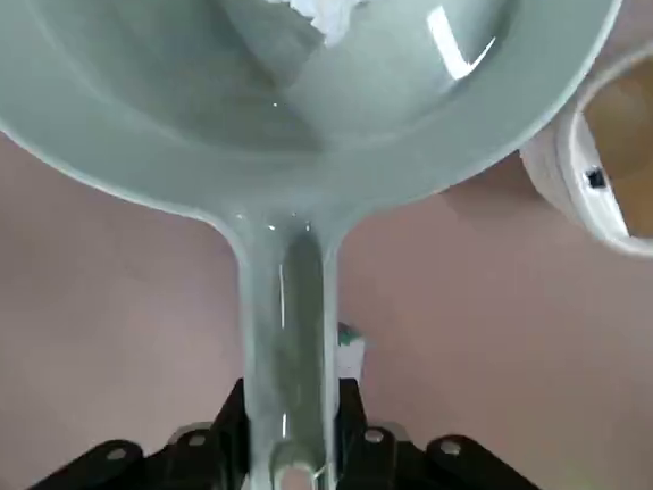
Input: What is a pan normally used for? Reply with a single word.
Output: Cooking
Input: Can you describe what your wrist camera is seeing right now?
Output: A glossy, pale grey-green pan-like object with a handle fills much of the view, with the handle between my black gripper fingers and something white partly visible inside at the top. To the right is part of a whitish round container with a brownish interior. Everything is over a plain pinkish surface.
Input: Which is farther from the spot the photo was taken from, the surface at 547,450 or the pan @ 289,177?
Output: the surface at 547,450
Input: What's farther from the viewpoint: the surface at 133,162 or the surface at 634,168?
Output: the surface at 634,168
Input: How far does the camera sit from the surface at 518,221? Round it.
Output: approx. 41cm
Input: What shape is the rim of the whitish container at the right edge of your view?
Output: Rounded, like a ring
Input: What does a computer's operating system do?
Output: It manages the computer's hardware and lets other programs run on it.
